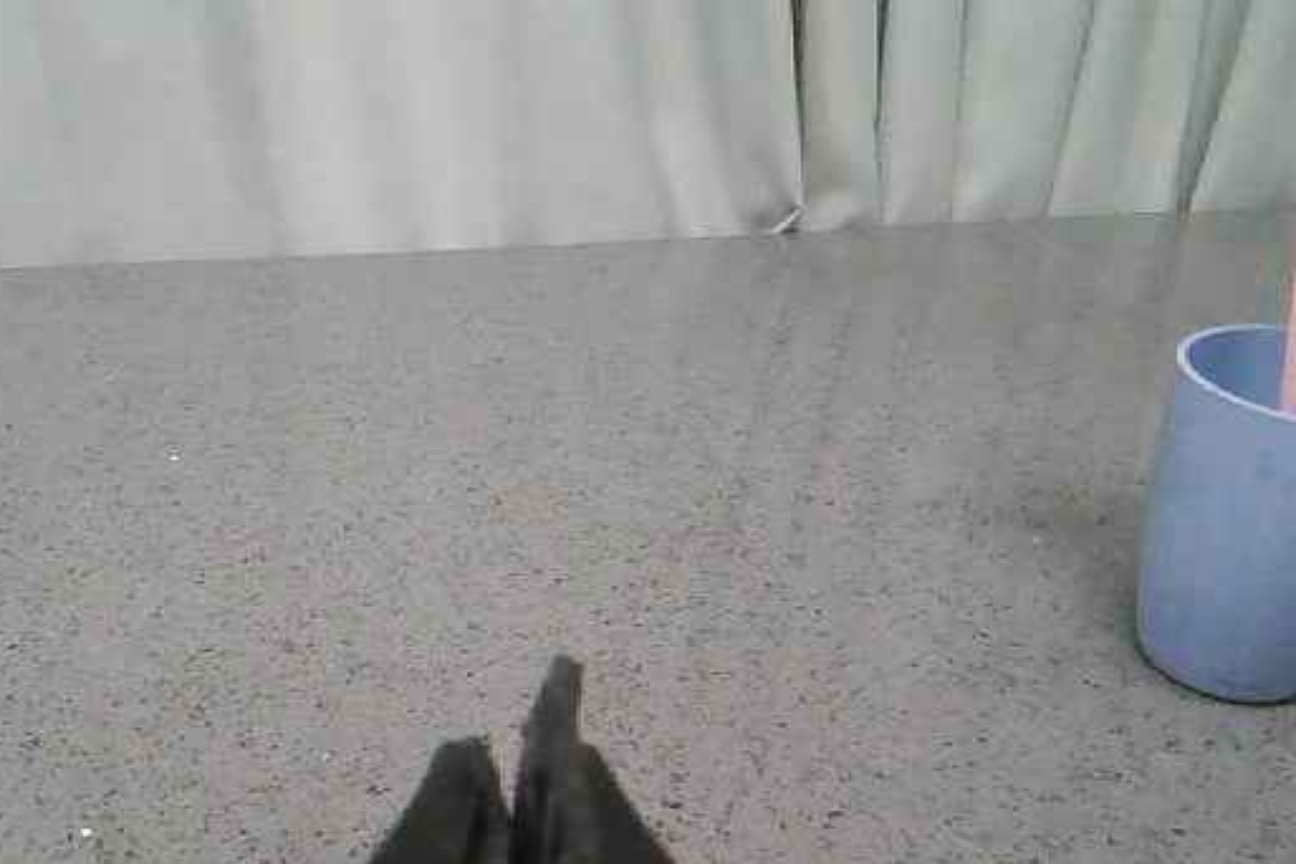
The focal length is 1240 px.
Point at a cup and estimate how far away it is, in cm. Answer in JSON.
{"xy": [1239, 549], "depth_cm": 38.0}
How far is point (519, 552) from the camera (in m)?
0.492
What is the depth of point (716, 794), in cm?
37.2
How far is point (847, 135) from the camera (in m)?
0.812
